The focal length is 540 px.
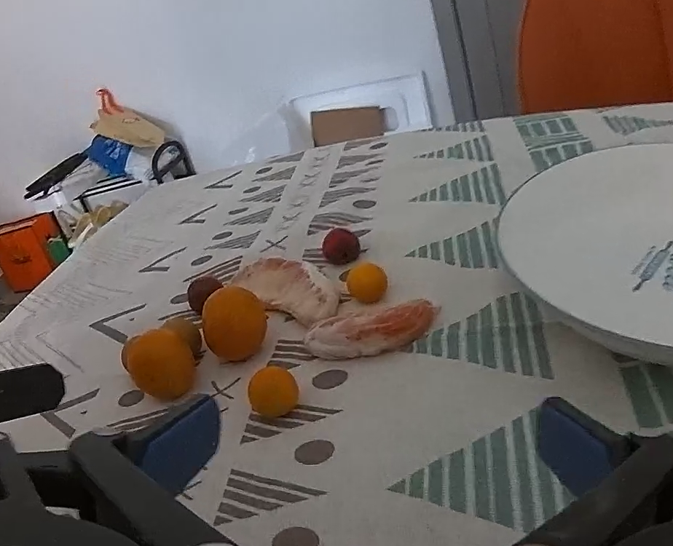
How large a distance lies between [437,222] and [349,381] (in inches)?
5.90

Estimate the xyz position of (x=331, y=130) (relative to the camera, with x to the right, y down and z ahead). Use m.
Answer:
(-0.019, -0.469, 1.759)

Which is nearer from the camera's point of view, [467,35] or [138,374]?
[138,374]

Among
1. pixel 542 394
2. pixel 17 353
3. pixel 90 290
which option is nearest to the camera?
pixel 542 394

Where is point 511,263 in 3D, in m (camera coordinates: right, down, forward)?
(0.081, -0.004, 0.244)

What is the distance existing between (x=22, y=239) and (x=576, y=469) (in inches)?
101.76

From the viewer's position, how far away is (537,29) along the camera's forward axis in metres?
0.638

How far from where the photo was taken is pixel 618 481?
0.225ft

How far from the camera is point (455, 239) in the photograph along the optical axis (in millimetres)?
344

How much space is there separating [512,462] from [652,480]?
137 millimetres

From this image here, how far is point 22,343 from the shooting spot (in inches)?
15.44

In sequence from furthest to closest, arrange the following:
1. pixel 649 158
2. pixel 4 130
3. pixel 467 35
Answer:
pixel 4 130 → pixel 467 35 → pixel 649 158

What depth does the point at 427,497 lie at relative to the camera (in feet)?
0.636

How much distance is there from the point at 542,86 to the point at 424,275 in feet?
1.499

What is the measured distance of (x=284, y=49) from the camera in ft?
5.538

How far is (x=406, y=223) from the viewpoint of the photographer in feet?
1.238

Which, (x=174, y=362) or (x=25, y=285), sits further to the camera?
(x=25, y=285)

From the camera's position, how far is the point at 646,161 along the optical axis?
0.303 m

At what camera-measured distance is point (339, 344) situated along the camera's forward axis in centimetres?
27.2

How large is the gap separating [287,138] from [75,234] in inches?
38.96

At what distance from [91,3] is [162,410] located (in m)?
1.969

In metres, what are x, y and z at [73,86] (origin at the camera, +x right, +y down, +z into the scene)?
(-1.063, -0.737, 1.912)

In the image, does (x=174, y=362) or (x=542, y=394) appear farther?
(x=174, y=362)
